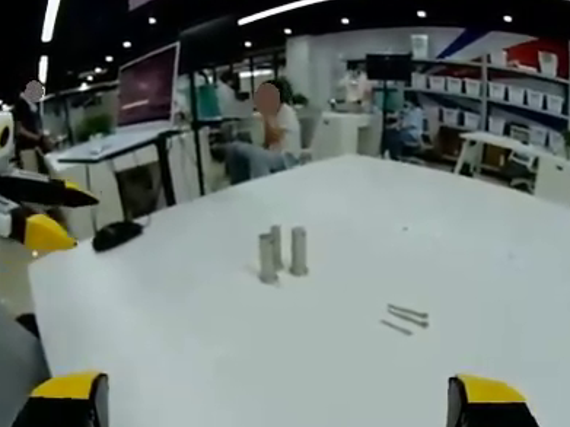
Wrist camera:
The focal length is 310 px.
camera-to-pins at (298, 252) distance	0.41 meters
